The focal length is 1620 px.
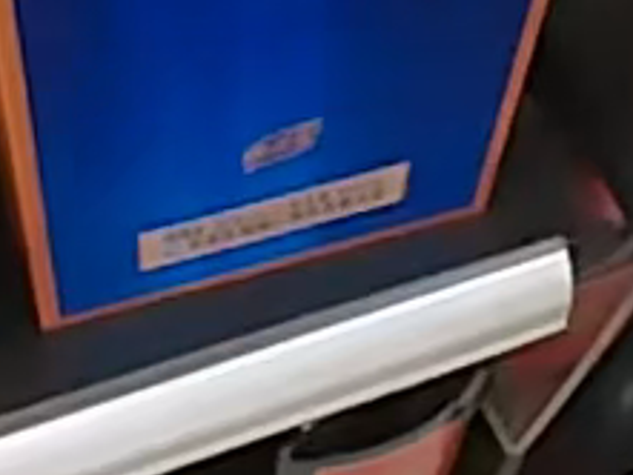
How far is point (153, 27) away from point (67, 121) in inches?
1.32

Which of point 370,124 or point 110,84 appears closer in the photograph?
point 110,84

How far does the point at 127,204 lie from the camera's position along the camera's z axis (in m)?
0.457

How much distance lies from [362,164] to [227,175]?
0.042m

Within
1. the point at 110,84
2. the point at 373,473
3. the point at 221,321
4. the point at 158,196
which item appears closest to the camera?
the point at 110,84

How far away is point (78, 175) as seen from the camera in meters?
0.437

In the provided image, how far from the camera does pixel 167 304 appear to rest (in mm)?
501

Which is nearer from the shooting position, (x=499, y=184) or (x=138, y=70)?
(x=138, y=70)

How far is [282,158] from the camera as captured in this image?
18.00 inches

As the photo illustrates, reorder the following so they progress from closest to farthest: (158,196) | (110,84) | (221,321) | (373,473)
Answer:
1. (110,84)
2. (158,196)
3. (221,321)
4. (373,473)

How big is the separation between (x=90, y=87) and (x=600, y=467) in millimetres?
496

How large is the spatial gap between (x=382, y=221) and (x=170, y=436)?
0.096 m

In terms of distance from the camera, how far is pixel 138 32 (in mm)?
410

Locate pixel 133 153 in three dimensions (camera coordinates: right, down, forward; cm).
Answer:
(-5.0, -2.3, 44.4)

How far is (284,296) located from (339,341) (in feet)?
0.077

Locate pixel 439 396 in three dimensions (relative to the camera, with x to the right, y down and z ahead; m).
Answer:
(0.050, 0.065, 0.670)

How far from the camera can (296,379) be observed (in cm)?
51.9

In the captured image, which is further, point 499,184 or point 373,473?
point 373,473

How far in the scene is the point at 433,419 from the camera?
0.678 metres

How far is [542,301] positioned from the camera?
20.62 inches

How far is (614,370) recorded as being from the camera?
33.42 inches

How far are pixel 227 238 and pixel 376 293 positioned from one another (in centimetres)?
6.0

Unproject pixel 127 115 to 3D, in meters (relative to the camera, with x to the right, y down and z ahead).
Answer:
(-0.050, -0.032, 0.431)
